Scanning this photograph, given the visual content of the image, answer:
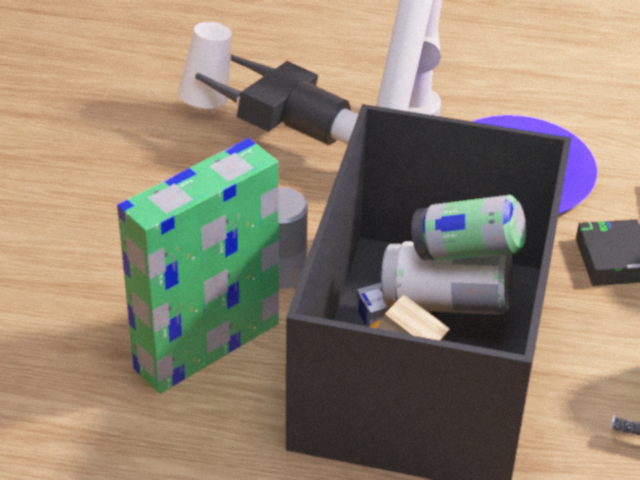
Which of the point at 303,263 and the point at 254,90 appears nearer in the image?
the point at 303,263

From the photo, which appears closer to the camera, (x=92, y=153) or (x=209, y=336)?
(x=209, y=336)

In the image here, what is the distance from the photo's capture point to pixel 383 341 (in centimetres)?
154.9

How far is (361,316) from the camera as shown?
1.86 m

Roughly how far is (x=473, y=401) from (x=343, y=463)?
19.9 centimetres

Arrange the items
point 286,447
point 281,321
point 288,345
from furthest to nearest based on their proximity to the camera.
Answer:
point 281,321, point 286,447, point 288,345

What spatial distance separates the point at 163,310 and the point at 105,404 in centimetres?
15.5

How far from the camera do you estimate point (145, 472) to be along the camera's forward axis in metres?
1.68

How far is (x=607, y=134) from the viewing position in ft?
7.05

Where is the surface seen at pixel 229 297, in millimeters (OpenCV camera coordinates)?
(-107, 68, 1755)

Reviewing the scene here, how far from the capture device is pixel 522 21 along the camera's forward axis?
2356mm

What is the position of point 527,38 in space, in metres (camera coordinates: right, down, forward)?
(0.325, -0.316, 2.322)

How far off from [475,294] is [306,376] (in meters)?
0.25

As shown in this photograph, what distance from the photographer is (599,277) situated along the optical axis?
1906 mm

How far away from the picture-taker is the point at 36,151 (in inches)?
82.57

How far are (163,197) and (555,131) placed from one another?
2.379 ft

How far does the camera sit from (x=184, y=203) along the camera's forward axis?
1620 mm
